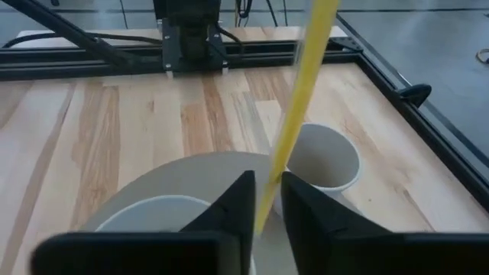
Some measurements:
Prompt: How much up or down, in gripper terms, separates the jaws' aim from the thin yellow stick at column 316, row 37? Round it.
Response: Up by 0.06 meters.

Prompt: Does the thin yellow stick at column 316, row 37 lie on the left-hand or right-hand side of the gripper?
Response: Right.

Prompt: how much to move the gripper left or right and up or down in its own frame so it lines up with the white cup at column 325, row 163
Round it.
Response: Right by 0.08 meters, then down by 0.07 meters.

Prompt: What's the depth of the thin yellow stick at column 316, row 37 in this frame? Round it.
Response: 0.07 meters.

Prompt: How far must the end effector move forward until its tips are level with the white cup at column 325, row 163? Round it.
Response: 0.16 meters.

